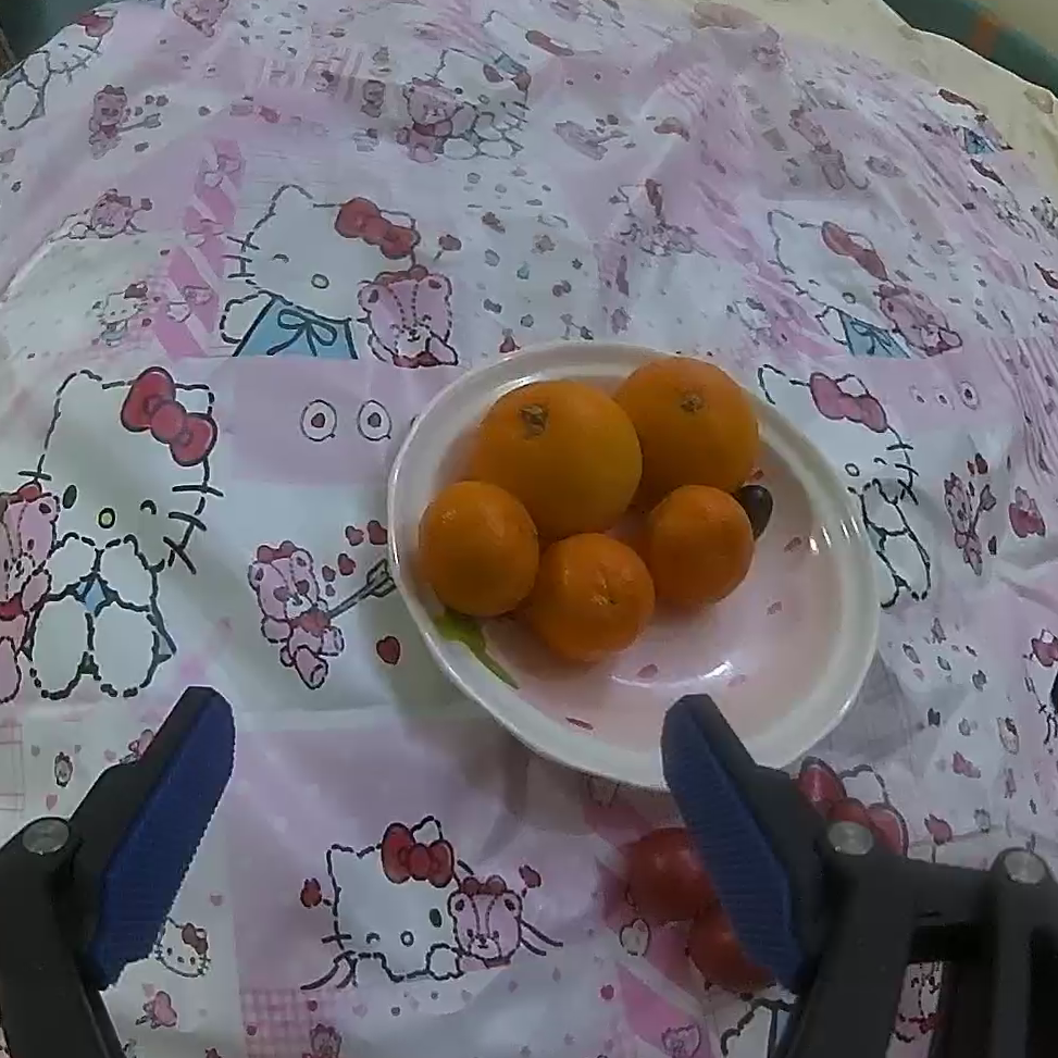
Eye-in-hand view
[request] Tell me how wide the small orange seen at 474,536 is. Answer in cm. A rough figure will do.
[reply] roughly 4 cm
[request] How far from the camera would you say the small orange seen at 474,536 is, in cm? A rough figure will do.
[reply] Maybe 20 cm.
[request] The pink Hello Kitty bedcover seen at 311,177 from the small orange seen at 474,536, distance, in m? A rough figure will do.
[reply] Straight line: 0.26 m.
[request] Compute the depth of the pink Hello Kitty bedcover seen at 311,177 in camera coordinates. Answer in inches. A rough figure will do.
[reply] 13 in or so.
